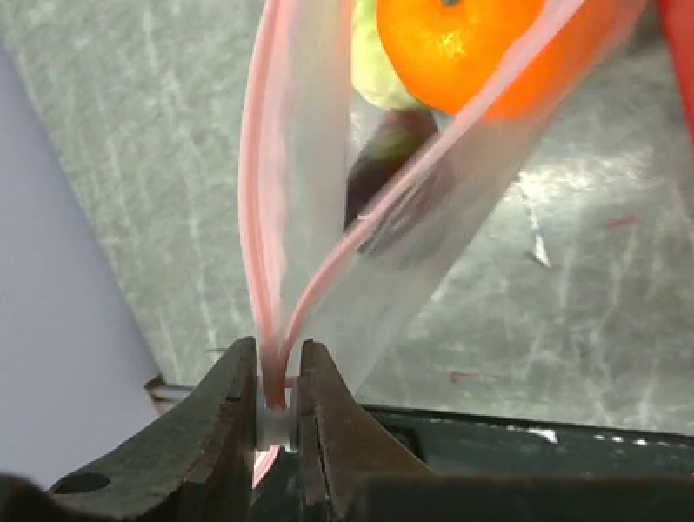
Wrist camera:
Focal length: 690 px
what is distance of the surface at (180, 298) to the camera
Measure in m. 0.672m
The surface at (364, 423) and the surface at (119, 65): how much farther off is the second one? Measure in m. 0.468m
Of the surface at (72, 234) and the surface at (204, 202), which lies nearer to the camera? the surface at (204, 202)
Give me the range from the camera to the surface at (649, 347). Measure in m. 0.379m
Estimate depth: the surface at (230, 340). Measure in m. 0.645m
